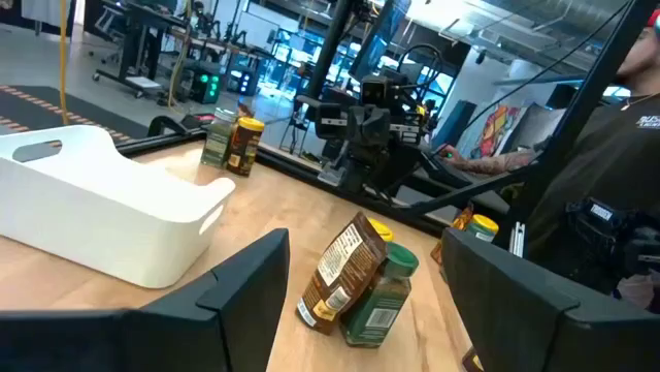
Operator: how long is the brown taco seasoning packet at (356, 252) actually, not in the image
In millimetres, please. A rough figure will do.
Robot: approximately 121 millimeters
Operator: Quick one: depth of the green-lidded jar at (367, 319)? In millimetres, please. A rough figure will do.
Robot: approximately 335 millimeters
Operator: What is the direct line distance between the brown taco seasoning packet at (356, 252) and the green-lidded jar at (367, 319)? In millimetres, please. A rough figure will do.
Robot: approximately 70 millimeters
